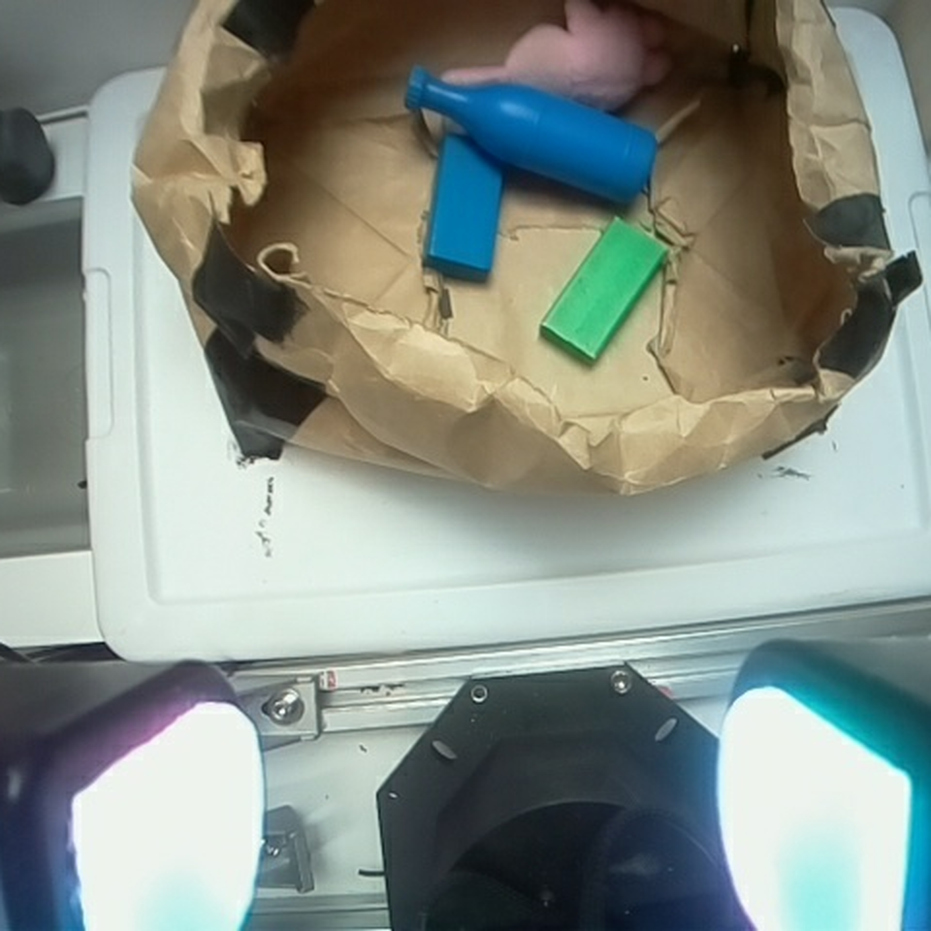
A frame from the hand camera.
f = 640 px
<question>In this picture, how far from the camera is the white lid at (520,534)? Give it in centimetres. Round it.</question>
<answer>Approximately 28 cm.</answer>
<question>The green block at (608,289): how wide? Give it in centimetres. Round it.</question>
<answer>Approximately 3 cm.</answer>
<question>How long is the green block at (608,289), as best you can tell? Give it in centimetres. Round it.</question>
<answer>Approximately 6 cm.</answer>
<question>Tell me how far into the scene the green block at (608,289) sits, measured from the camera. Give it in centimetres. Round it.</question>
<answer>Approximately 29 cm.</answer>
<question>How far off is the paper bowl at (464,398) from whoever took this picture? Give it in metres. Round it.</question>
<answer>Approximately 0.18 m.</answer>
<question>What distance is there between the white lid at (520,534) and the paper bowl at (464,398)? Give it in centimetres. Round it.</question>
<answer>Approximately 11 cm.</answer>
